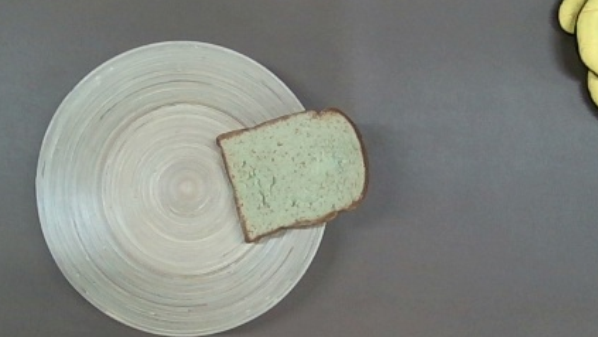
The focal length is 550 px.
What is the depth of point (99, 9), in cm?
58.7
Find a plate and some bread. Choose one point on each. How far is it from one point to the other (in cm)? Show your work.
Plate: at (137, 213), depth ≈ 59.2 cm
Bread: at (297, 167), depth ≈ 54.3 cm
Gap in the image plane ≈ 17.7 cm
Depth gap = 59.2 - 54.3 = 4.9 cm
Straight-line distance = √(gap in the image plane² + depth gap²) = √(17.7² + 4.9²) = 18.4 cm
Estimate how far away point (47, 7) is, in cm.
58.7
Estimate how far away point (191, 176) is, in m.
0.593
